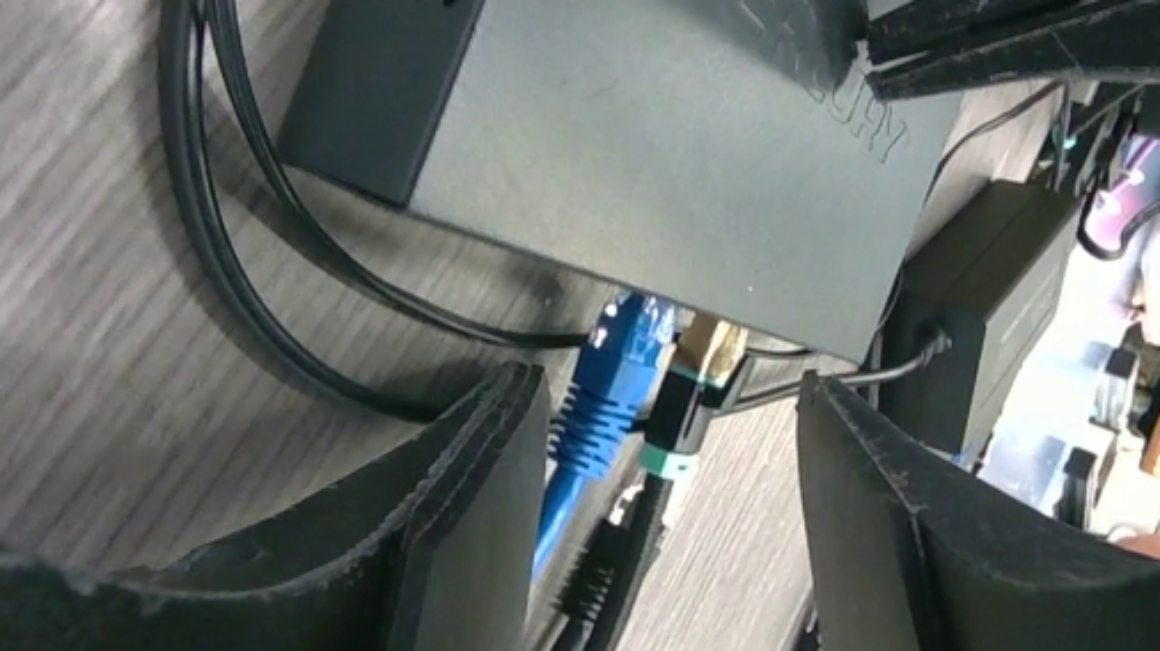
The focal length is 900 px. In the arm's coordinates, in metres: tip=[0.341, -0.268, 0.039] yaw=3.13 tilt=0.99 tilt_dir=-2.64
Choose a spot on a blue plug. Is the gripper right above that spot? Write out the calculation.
Blue plug: at (613, 372)
Going straight down, the gripper lands at: (624, 365)
Gap right in the image ≈ -0.003 m
Gap up in the image ≈ -0.001 m
Image right, in the arm's axes = (cos(yaw), sin(yaw)) = (cos(3.13), sin(3.13)) = (-1.000, 0.012)
Image up, in the arm's axes = (-sin(yaw), cos(yaw)) = (-0.012, -1.000)
Move = gap right × image right + gap up × image up = -0.003 × (-1.000, 0.012) + (-0.001) × (-0.012, -1.000) = (0.003, 0.001) m
New position = tip + move = (0.341, -0.268) + (0.003, 0.001) = (0.344, -0.267) m
Length of the move = √(0.003² + 0.001²) = 0.003 m
Lined up (within 0.02 m)? 0.003 < 0.02, so yes
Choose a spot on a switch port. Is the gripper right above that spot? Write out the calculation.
Switch port: at (654, 283)
Going straight down, the gripper lands at: (624, 365)
Gap right in the image ≈ -0.003 m
Gap up in the image ≈ 0.020 m
Image right, in the arm's axes = (cos(yaw), sin(yaw)) = (cos(3.13), sin(3.13)) = (-1.000, 0.012)
Image up, in the arm's axes = (-sin(yaw), cos(yaw)) = (-0.012, -1.000)
Move = gap right × image right + gap up × image up = -0.003 × (-1.000, 0.012) + 0.020 × (-0.012, -1.000) = (0.003, -0.020) m
New position = tip + move = (0.341, -0.268) + (0.003, -0.020) = (0.344, -0.288) m
Length of the move = √(0.003² + (-0.020)²) = 0.02022 m
Lined up (within 0.02 m)? 0.02022 ≥ 0.02, so no
